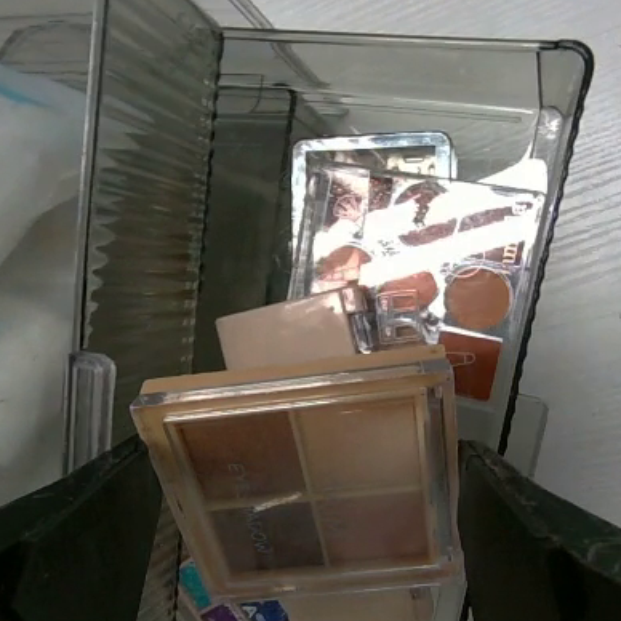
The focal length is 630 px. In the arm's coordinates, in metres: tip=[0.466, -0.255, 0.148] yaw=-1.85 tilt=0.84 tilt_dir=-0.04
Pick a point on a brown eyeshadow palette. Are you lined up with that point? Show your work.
Brown eyeshadow palette: at (311, 528)
Spot straight below the gripper: (307, 452)
Gap right in the image ≈ 0.001 m
Gap up in the image ≈ -0.017 m
Image right, in the arm's axes = (cos(yaw), sin(yaw)) = (cos(-1.85), sin(-1.85)) = (-0.276, -0.961)
Image up, in the arm's axes = (-sin(yaw), cos(yaw)) = (0.961, -0.276)
Move = gap right × image right + gap up × image up = 0.001 × (-0.276, -0.961) + (-0.017) × (0.961, -0.276) = (-0.017, 0.004) m
New position = tip + move = (0.466, -0.255) + (-0.017, 0.004) = (0.449, -0.251) m
Distance to move = √((-0.017)² + 0.004²) = 0.017 m
Lined up (within 0.02 m)? 0.017 < 0.02, so yes
